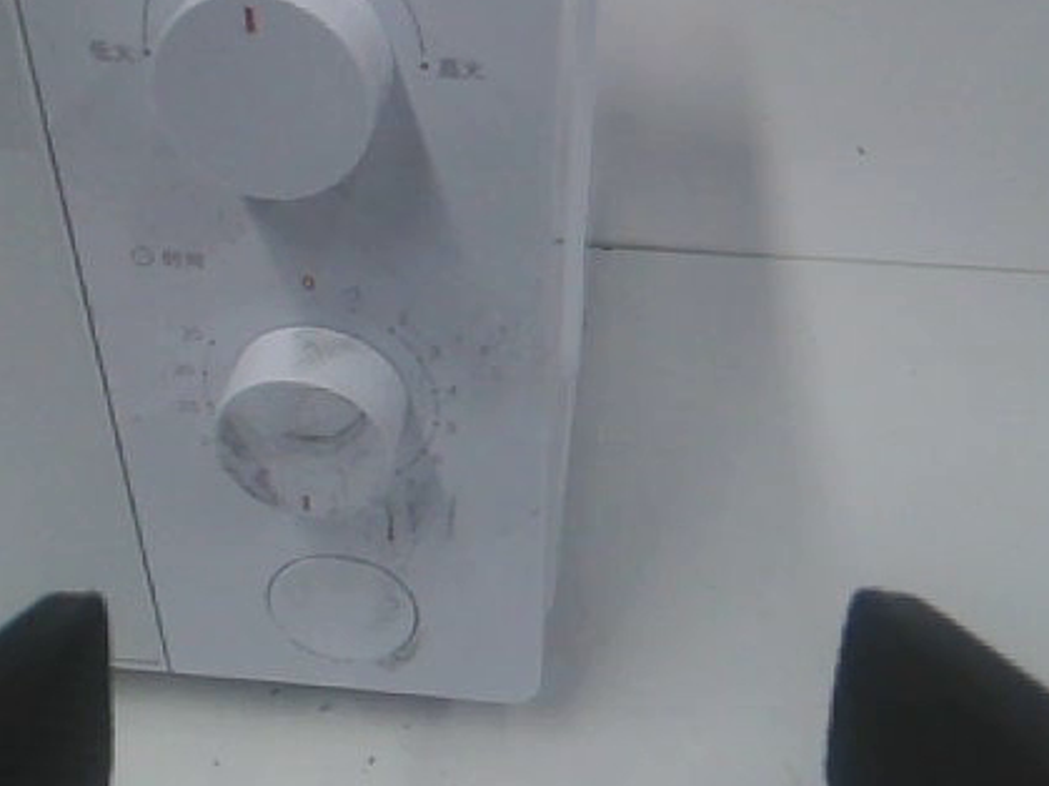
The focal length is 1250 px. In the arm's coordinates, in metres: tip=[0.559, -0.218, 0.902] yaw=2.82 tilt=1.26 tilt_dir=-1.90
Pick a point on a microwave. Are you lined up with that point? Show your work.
Microwave: pixel (133, 148)
Spot straight below the gripper: below the picture
Offset right in the picture ≈ -0.060 m
Offset up in the picture ≈ 0.129 m
Picture right, in the arm's axes = (cos(yaw), sin(yaw)) = (cos(2.82), sin(2.82)) = (-0.949, 0.316)
Picture up, in the arm's axes = (-sin(yaw), cos(yaw)) = (-0.316, -0.949)
Move = offset right · picture right + offset up · picture up = -0.060 · (-0.949, 0.316) + 0.129 · (-0.316, -0.949) = (0.016, -0.141) m
Goal = tip + move = (0.559, -0.218) + (0.016, -0.141) = (0.575, -0.359) m
Distance to move = √(0.016² + (-0.141)²) = 0.142 m
Lined up (within 0.02 m)? 0.142 ≥ 0.02, so no
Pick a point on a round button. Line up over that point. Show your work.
Round button: pixel (339, 607)
Spot straight below the gripper: below the picture
Offset right in the picture ≈ -0.027 m
Offset up in the picture ≈ 0.117 m
Picture right, in the arm's axes = (cos(yaw), sin(yaw)) = (cos(2.82), sin(2.82)) = (-0.949, 0.316)
Picture up, in the arm's axes = (-sin(yaw), cos(yaw)) = (-0.316, -0.949)
Move = offset right · picture right + offset up · picture up = -0.027 · (-0.949, 0.316) + 0.117 · (-0.316, -0.949) = (-0.011, -0.120) m
Goal = tip + move = (0.559, -0.218) + (-0.011, -0.120) = (0.548, -0.338) m
Distance to move = √((-0.011)² + (-0.120)²) = 0.121 m
Lined up before moving (within 0.02 m)? 0.121 ≥ 0.02, so no
